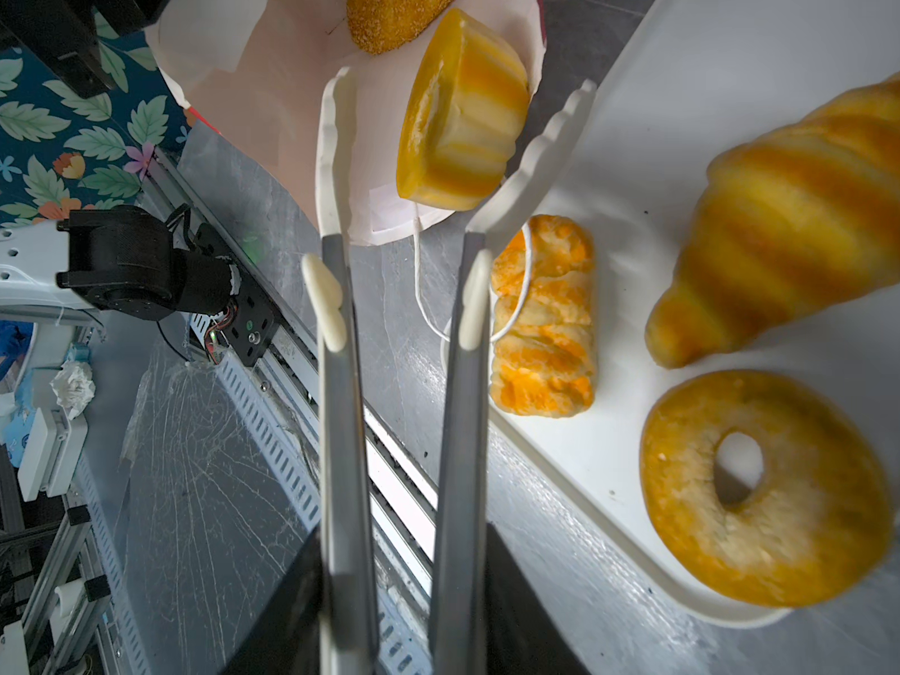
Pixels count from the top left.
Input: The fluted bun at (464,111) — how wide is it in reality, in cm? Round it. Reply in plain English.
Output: The width across the fluted bun at (464,111) works out to 6 centimetres.
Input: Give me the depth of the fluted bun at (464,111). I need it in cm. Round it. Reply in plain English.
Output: Looking through the camera, the fluted bun at (464,111) is about 18 centimetres away.
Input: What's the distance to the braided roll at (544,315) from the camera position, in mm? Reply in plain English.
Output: Measured from the camera, the braided roll at (544,315) is 212 millimetres away.
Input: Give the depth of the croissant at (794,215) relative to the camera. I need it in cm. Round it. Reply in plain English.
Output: The distance between the lens and the croissant at (794,215) is 16 centimetres.
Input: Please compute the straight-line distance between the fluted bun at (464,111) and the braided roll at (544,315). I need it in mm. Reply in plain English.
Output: Taking depth into account, the fluted bun at (464,111) and the braided roll at (544,315) are 108 millimetres apart.
